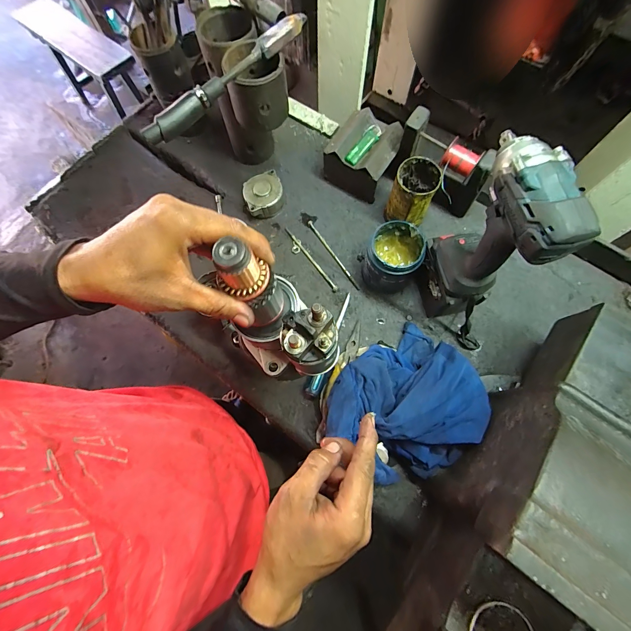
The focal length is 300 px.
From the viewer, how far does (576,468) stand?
0.253 meters

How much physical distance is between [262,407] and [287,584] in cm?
29.3

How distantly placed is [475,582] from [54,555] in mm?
359

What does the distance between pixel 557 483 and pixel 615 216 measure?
2.037ft

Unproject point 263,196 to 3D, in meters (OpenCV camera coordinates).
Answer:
(-0.101, -0.232, 0.597)

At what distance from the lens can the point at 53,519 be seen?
18.4 centimetres

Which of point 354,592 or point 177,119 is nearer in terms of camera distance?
point 177,119

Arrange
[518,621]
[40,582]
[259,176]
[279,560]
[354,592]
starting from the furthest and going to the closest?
[354,592]
[259,176]
[518,621]
[279,560]
[40,582]

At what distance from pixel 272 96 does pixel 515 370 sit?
584mm

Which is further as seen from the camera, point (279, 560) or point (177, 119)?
point (177, 119)

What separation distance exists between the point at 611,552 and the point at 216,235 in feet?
1.220

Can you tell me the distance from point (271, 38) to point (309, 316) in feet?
1.346

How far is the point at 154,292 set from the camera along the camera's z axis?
23.3cm

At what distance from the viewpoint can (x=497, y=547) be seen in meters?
0.223

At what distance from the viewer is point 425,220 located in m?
0.613

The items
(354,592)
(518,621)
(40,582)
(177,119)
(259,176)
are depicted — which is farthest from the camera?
(354,592)

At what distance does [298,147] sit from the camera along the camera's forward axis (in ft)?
2.234

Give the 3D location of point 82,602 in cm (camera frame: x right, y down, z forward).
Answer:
(-13.3, 16.3, 17.4)

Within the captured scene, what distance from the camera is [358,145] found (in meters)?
0.562

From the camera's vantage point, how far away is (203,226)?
0.229 meters

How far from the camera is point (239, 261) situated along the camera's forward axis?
22.9 centimetres

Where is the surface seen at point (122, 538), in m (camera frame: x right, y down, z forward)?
(-0.136, 0.156, 0.214)

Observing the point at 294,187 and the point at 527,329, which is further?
the point at 294,187
